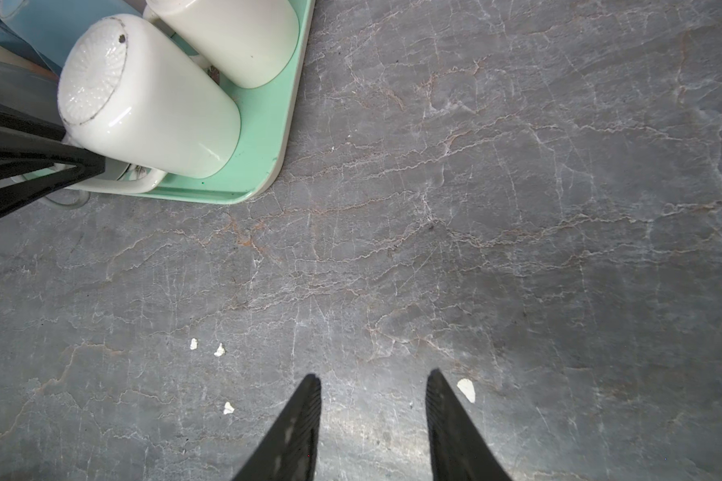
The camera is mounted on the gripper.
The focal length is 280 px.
OK, so which way does the light blue mug located at <48, 22> need to be slid to line up with the gripper, left or right in this view?
Right
For a robot that picked up the tray located at <246, 176>, which way would it carry it to reach the light blue mug located at <48, 22>, left or right in the frame?
Left
which way vertically in the image should the gripper go to move toward the tray located at <246, 176>, down or up?
Up
In the image, does the light blue mug located at <48, 22> appear up or down from the tray located at <246, 176>?
Up
Does pushing the gripper 8.8 cm ahead make its fingertips undershoot the light blue mug located at <48, 22>? Answer yes or no.
Yes
